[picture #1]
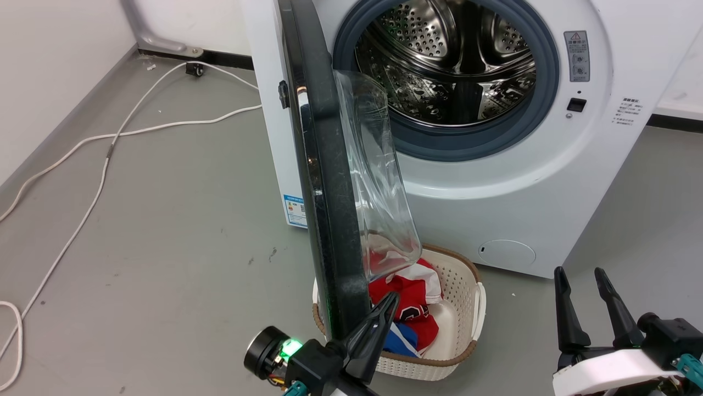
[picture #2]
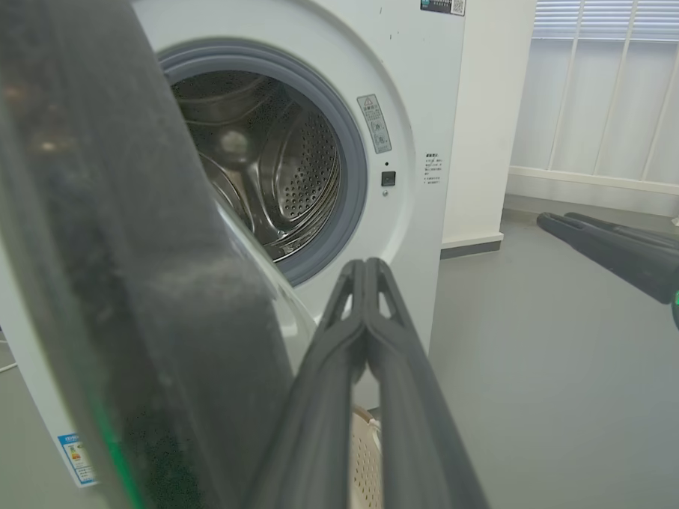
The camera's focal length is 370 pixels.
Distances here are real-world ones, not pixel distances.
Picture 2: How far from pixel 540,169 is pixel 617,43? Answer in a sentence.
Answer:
Going straight from pixel 617,43 to pixel 540,169 covers 65.0 cm.
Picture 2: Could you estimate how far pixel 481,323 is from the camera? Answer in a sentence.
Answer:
Relative to the camera, pixel 481,323 sits at a depth of 100.8 cm.
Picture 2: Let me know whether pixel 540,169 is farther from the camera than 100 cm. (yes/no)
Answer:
Yes
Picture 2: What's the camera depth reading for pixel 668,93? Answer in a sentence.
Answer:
Measured from the camera, pixel 668,93 is 143.6 cm away.
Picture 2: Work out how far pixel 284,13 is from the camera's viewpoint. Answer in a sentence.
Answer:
Relative to the camera, pixel 284,13 sits at a depth of 42.8 cm.
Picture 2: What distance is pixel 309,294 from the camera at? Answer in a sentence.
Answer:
Pixel 309,294 sits 58.8 cm from the camera.
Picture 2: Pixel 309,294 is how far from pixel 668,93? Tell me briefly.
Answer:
Straight-line distance, pixel 668,93 to pixel 309,294: 191.0 cm.
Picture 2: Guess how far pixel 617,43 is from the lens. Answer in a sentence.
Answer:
In camera coordinates, pixel 617,43 has a depth of 145.3 cm.
